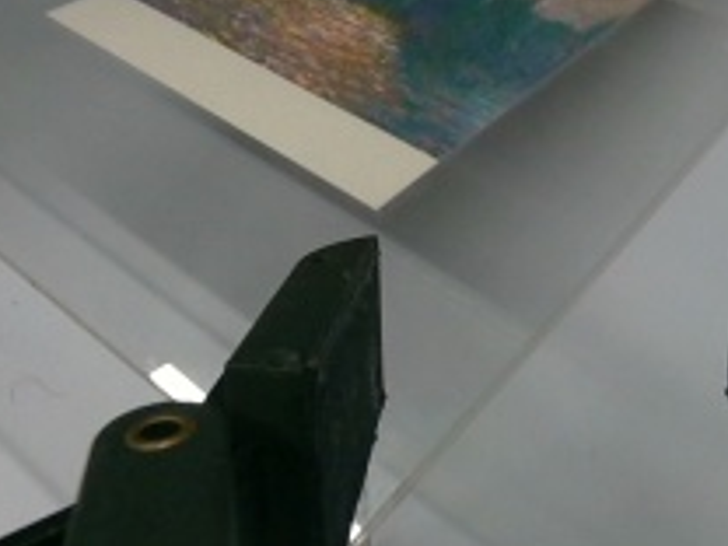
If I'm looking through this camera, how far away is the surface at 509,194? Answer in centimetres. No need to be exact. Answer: It's about 24 cm away.
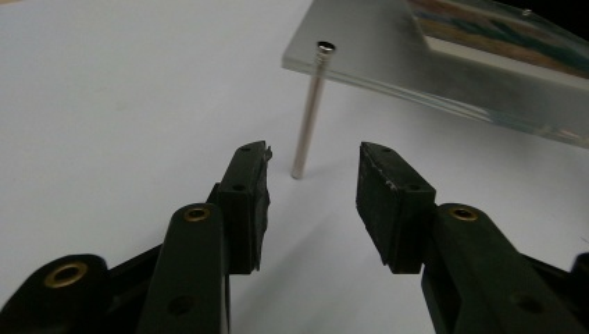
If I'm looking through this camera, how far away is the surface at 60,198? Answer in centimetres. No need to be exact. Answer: It's about 14 cm away.
